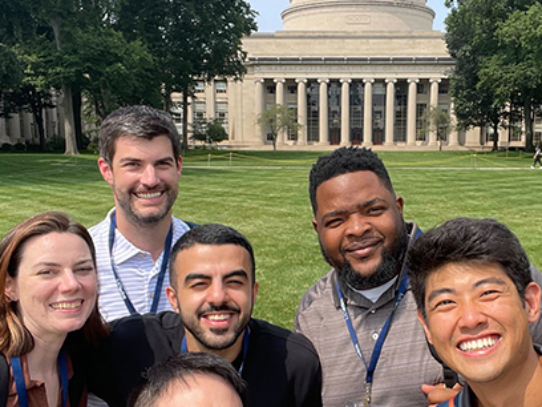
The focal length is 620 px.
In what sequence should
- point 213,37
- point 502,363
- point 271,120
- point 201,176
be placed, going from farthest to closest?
point 271,120
point 213,37
point 201,176
point 502,363

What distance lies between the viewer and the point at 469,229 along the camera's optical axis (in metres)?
2.39

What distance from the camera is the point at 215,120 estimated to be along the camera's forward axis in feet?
260

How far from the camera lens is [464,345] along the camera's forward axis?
7.52ft

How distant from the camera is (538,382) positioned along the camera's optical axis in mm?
2251

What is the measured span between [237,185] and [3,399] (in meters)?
23.9

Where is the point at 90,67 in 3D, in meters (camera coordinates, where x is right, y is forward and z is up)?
(-11.26, 41.28, 8.55)

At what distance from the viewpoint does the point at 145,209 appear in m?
4.16

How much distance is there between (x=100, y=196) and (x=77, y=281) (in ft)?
63.1

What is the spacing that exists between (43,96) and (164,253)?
69.2m

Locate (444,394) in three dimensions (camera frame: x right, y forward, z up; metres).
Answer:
(0.78, 2.68, -0.86)

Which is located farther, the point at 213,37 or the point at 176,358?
the point at 213,37

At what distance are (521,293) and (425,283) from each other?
383 mm

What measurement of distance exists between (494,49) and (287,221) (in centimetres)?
4317

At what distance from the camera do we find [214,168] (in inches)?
1523

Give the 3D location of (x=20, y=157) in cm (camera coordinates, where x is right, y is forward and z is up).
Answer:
(-1784, 4700, 320)

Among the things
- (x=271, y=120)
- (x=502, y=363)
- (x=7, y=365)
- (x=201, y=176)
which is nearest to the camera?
(x=502, y=363)

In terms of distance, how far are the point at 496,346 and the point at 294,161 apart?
4719 centimetres

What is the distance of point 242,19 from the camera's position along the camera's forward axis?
171ft

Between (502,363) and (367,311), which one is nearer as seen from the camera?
(502,363)

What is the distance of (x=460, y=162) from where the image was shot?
44997 mm

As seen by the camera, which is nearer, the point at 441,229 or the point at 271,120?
the point at 441,229

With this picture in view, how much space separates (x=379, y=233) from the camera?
3.30m
